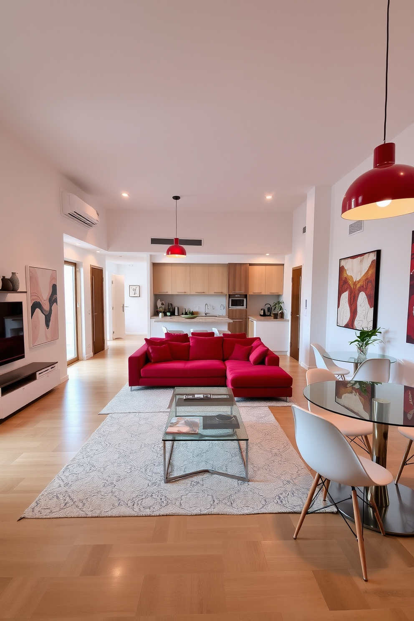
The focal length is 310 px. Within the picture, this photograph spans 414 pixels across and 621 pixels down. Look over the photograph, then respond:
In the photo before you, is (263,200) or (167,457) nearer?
(167,457)

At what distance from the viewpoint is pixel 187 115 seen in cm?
333

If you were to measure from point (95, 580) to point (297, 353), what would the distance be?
6106mm

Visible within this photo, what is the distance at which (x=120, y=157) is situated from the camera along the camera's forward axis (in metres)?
4.44

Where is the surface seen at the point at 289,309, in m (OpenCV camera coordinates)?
(2.02, -0.04, 7.62)

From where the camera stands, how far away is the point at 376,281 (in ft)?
13.6

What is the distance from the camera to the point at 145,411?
4035 mm

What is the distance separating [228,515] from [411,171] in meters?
2.40

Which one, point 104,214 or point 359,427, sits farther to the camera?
point 104,214

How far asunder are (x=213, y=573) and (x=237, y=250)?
6.32 meters

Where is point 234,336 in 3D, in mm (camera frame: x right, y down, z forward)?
(487, 465, 5539)

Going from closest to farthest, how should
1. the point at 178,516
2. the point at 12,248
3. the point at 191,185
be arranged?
the point at 178,516
the point at 12,248
the point at 191,185

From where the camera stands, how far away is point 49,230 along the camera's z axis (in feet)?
15.6

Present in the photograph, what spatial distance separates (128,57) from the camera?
250 cm

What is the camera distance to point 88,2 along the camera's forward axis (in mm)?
2031

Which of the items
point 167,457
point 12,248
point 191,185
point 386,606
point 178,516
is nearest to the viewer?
point 386,606

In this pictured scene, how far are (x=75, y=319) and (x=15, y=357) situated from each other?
3058 mm

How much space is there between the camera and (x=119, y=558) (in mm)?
1808

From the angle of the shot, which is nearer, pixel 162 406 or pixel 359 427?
pixel 359 427

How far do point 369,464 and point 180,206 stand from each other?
6222 millimetres

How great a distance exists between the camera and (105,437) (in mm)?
3293

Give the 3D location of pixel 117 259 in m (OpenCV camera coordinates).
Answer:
(-2.59, -1.49, 9.03)

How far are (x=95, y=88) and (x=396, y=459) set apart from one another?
14.6ft
